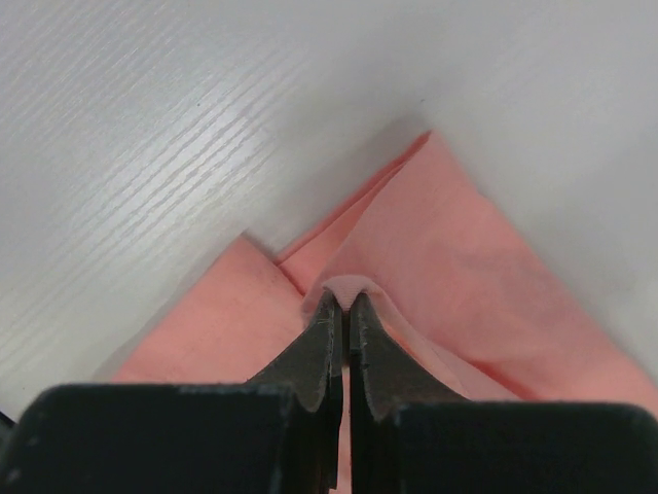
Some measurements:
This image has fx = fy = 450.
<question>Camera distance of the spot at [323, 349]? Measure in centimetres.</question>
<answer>9.5</answer>
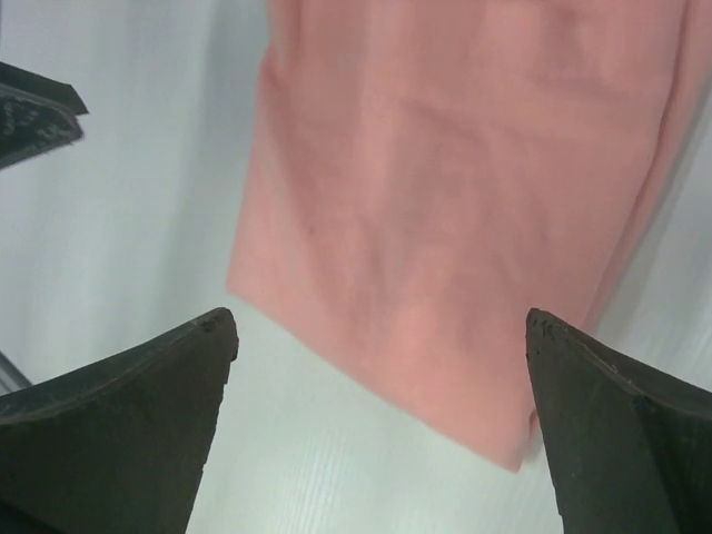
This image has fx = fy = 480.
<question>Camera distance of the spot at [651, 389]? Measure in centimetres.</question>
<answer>7.9</answer>
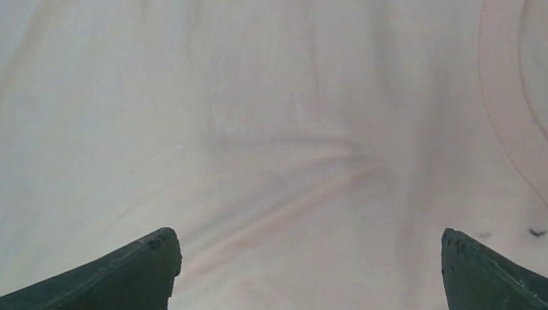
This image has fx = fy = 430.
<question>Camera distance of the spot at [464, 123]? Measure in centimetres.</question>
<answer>22.9</answer>
